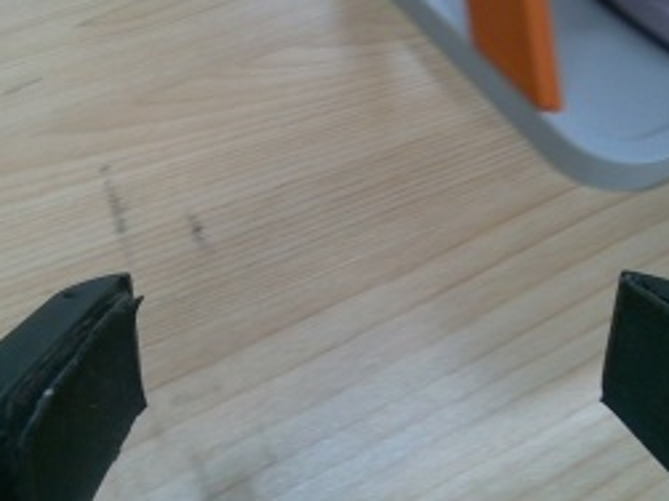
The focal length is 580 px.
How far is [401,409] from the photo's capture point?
140 millimetres

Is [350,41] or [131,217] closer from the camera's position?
[131,217]

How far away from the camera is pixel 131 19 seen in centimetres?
22.8

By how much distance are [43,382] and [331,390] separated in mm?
86

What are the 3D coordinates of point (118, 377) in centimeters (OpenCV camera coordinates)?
(-3.2, 1.9, 8.5)

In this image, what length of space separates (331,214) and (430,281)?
0.036 metres

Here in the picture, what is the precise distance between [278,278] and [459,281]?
50 mm

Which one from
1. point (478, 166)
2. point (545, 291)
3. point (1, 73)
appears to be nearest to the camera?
point (545, 291)

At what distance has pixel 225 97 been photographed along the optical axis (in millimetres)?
202

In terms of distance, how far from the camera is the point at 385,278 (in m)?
0.161

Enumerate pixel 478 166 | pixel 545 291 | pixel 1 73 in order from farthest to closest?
1. pixel 1 73
2. pixel 478 166
3. pixel 545 291

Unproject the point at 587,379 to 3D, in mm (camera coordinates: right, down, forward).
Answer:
(62, 32, 144)

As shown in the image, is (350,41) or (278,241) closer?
(278,241)

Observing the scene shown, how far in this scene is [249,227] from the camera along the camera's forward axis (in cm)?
17.1

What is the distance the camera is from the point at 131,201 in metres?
0.177

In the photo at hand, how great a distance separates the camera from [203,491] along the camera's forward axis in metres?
0.130

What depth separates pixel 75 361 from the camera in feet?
0.235

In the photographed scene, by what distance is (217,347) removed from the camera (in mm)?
150

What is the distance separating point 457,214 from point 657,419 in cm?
9.5

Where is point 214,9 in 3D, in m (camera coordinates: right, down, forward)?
(-0.048, -0.096, 0.230)

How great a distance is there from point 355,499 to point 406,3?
178 mm

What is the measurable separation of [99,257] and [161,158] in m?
0.040
